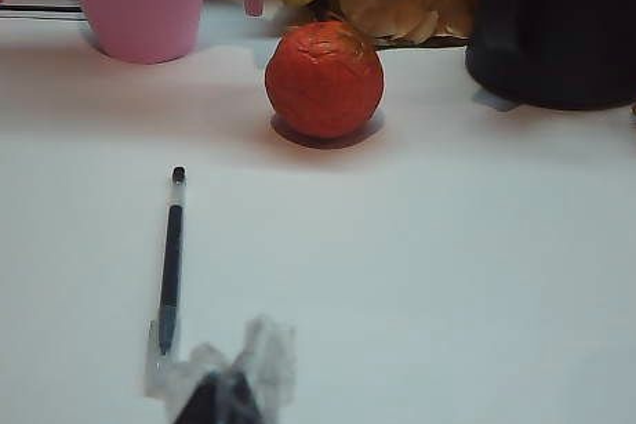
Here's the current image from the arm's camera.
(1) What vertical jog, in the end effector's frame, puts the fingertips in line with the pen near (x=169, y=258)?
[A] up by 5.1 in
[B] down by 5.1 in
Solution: B
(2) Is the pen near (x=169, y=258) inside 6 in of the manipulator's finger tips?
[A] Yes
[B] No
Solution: B
